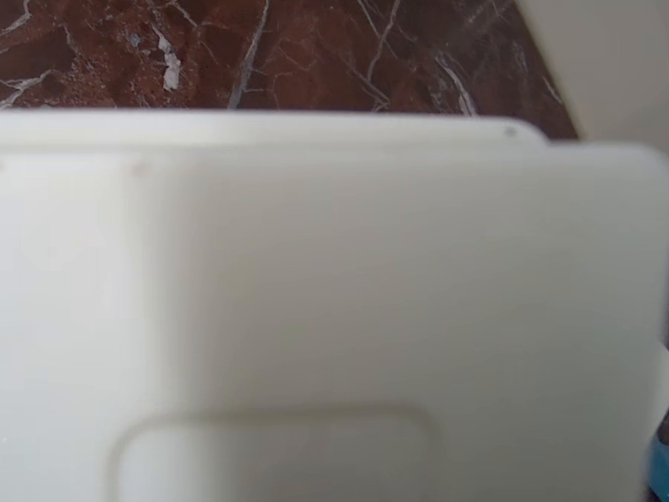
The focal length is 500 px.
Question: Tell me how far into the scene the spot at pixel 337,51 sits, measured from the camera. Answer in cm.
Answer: It's 45.4 centimeters away.

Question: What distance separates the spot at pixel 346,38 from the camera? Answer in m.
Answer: Depth: 0.465 meters.

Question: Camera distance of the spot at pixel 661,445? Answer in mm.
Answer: I'd estimate 449 millimeters.

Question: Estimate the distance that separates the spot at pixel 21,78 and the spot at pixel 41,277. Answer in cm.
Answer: I get 35.0 centimeters.

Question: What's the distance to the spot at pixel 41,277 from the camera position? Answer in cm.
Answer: Close to 3.8 centimeters.

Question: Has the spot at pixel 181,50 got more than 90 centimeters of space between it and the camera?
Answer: no

